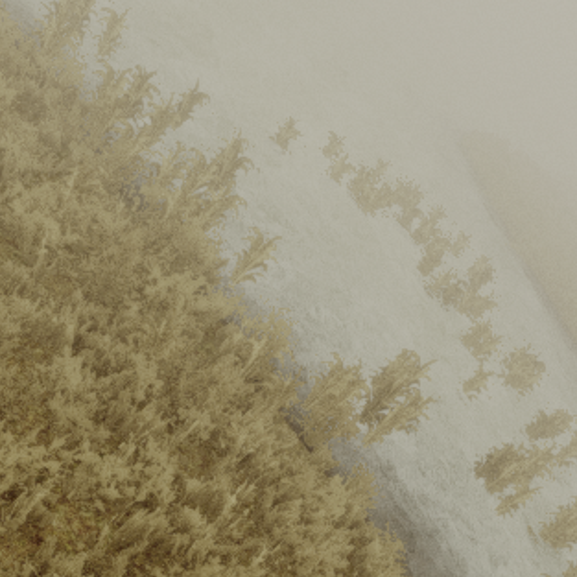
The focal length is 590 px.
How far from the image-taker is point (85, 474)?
154 inches

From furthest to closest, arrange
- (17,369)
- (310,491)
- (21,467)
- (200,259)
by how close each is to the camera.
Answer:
(200,259) → (310,491) → (17,369) → (21,467)

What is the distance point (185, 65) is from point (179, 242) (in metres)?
6.68

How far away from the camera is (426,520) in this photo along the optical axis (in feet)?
20.6

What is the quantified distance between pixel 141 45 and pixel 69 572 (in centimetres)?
945

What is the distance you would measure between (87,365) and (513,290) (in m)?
13.1

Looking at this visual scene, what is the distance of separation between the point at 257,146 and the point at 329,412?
6.77 metres

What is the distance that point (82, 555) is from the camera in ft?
11.6

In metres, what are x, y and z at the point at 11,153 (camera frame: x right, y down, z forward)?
(-2.59, -1.20, 6.19)

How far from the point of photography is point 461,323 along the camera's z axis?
11.7 meters

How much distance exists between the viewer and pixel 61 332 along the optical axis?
15.6ft

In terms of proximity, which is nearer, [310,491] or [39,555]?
[39,555]

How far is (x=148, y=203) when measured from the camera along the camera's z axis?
7.25 m

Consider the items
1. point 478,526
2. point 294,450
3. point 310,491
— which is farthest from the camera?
point 478,526

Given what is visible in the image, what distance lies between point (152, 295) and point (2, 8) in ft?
14.3

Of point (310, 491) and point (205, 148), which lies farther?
point (205, 148)

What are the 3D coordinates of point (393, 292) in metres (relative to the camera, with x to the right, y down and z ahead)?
(1.93, 0.13, 10.71)

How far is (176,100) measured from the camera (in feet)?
33.6

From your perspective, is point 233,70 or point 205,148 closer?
point 205,148

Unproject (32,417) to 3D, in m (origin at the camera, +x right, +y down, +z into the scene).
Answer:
(-1.81, 0.95, 4.29)

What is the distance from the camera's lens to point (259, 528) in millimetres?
4684
